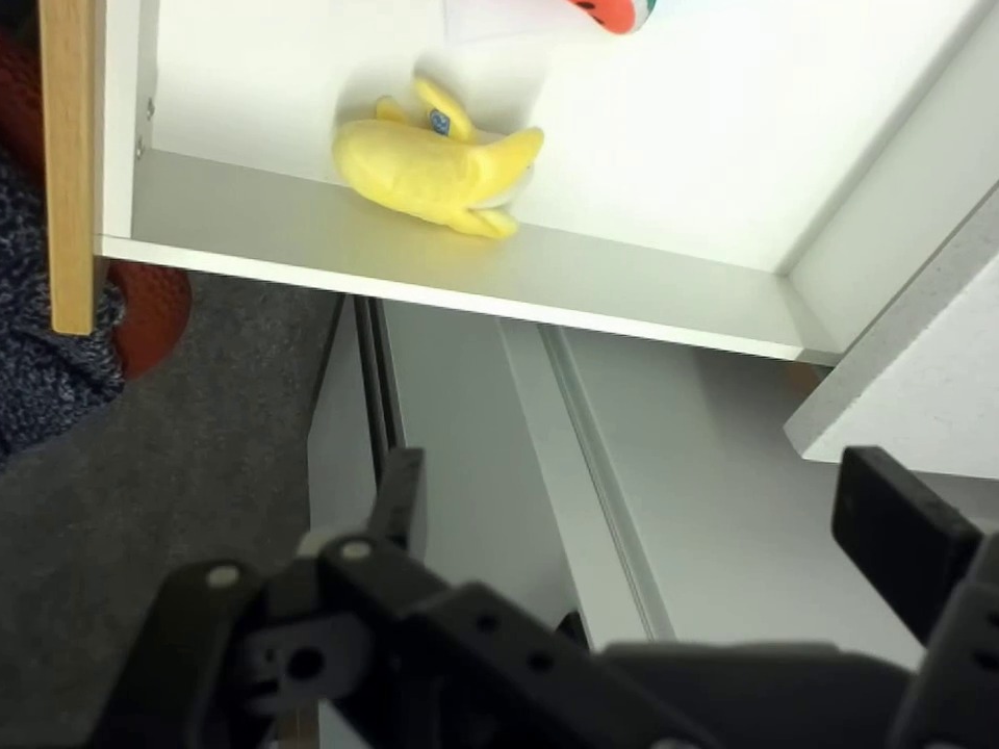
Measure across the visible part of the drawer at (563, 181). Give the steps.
True size ≈ 50.4 cm
Opposite edges: (49, 181), (993, 181)
Size in the image = 993 − 49 = 944 px
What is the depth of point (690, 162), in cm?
51.1
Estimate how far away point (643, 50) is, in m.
0.454
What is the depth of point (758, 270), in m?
0.579
